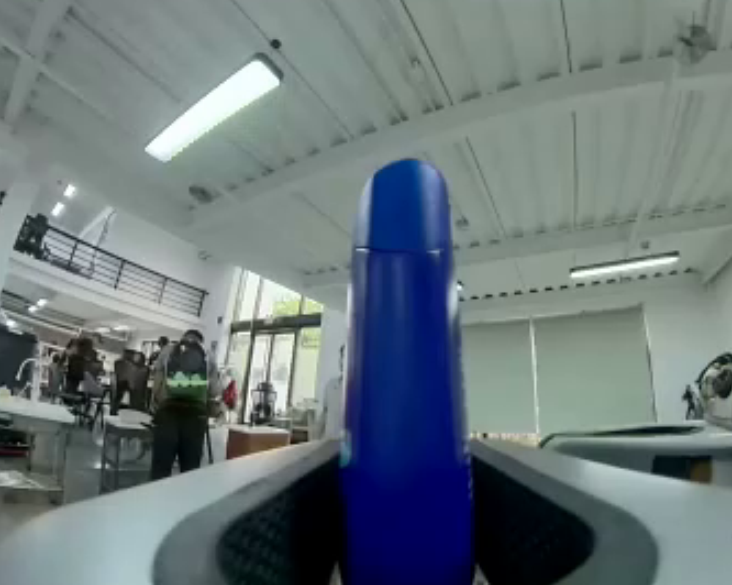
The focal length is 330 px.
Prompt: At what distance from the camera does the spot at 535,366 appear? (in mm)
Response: Approx. 4764 millimeters

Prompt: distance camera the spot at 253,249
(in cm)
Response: Approx. 400.4 centimeters

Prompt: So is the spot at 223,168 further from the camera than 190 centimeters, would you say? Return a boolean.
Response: True

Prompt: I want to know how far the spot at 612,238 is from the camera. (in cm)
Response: Approx. 274.8 centimeters

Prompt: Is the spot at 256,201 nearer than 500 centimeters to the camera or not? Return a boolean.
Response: True

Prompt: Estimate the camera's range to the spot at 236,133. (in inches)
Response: Approx. 86.9 inches

